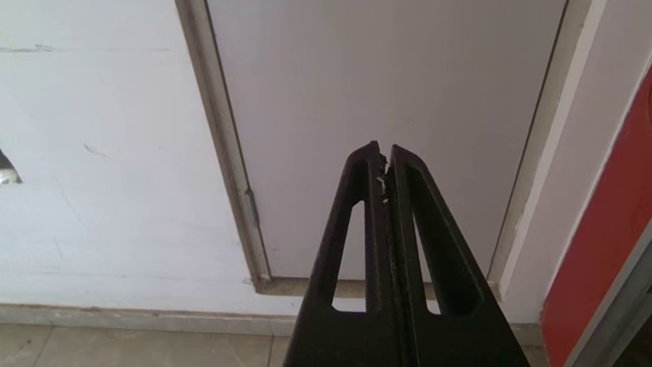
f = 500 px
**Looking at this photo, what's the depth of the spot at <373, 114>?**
~85 cm

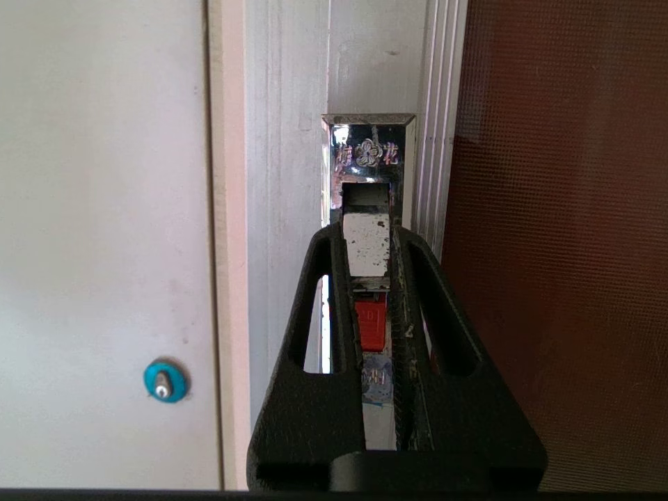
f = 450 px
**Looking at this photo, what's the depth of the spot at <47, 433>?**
~51 cm

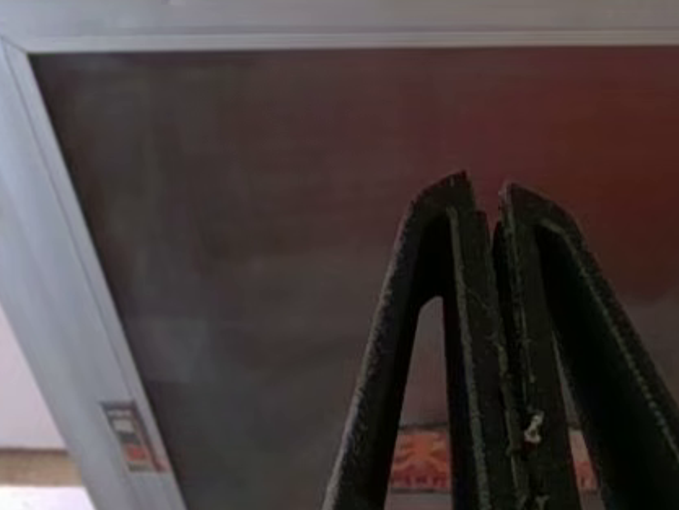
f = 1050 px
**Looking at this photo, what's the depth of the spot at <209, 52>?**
~51 cm

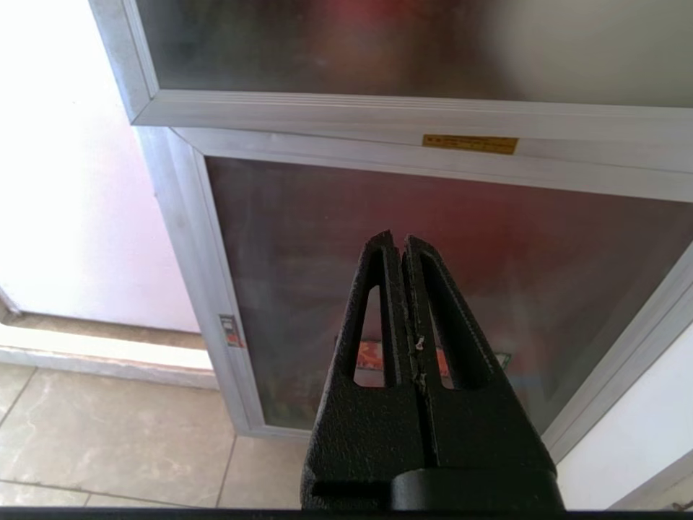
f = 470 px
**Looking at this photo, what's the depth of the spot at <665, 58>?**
~37 cm

